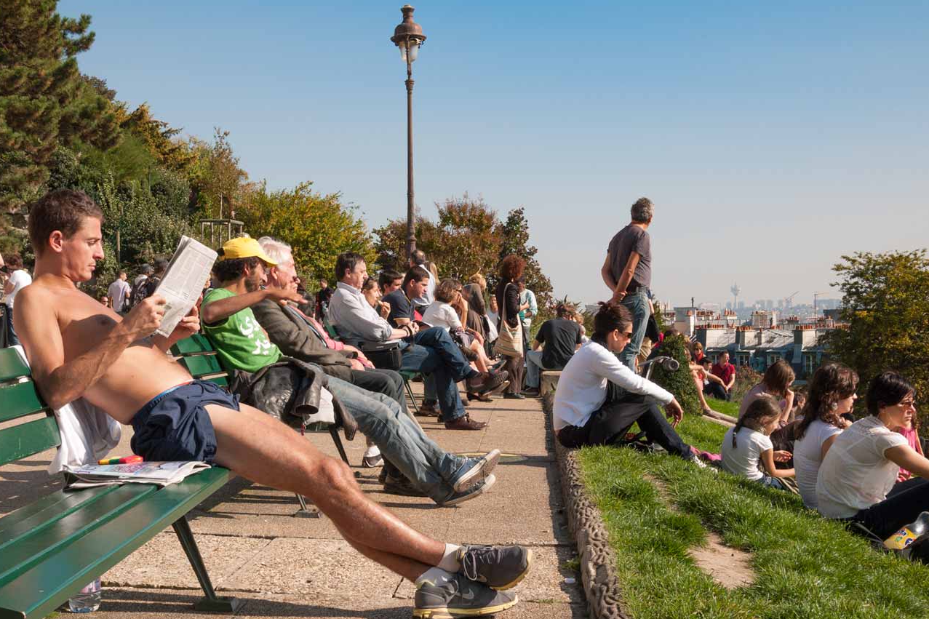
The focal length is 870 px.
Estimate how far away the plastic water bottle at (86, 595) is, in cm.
318.9
